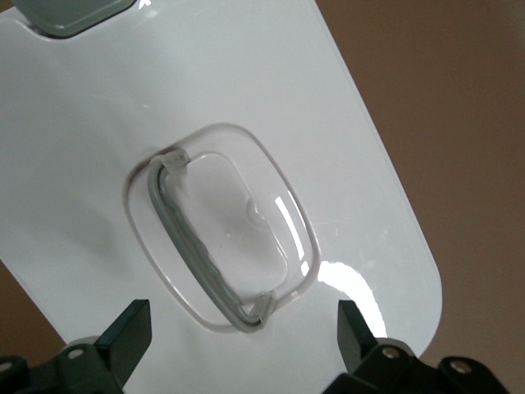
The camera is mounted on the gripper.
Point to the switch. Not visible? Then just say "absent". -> absent
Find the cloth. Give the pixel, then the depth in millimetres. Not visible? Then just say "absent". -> absent
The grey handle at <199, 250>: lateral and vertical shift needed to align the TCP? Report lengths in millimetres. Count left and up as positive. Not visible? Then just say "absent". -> [+37, +20]
